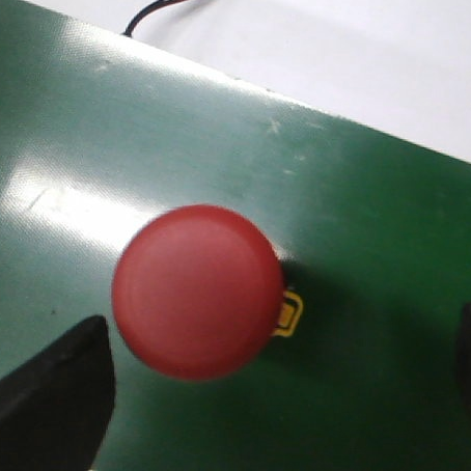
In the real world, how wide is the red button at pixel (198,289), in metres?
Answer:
0.036 metres
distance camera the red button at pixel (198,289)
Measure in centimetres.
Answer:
10.3 centimetres
